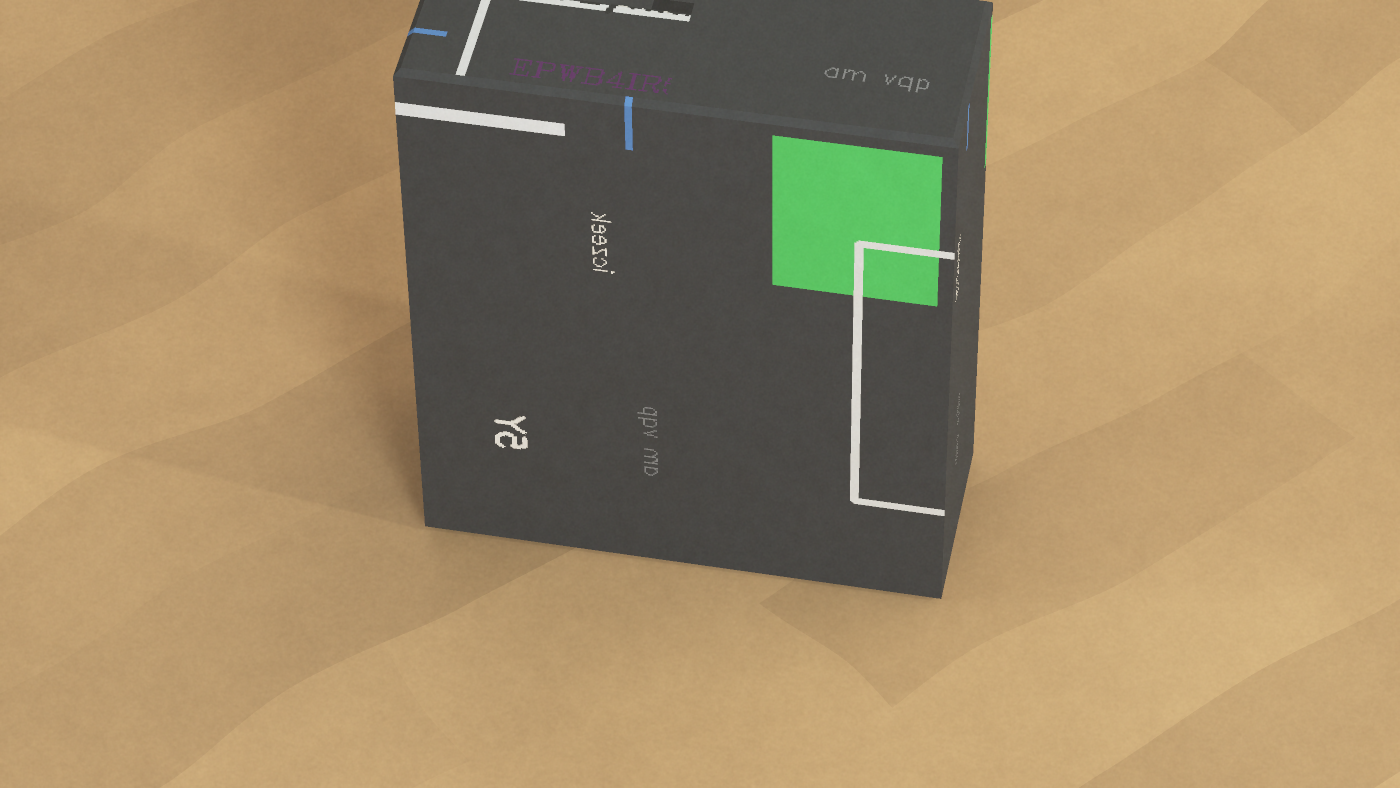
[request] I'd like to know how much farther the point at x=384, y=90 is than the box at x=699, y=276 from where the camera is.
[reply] 10.2 centimeters
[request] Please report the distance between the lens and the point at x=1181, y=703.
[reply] 63.2 centimeters
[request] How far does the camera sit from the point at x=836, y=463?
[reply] 62.9 centimeters
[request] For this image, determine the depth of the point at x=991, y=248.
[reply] 68.9 centimeters
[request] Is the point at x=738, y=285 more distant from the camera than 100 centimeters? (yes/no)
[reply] no
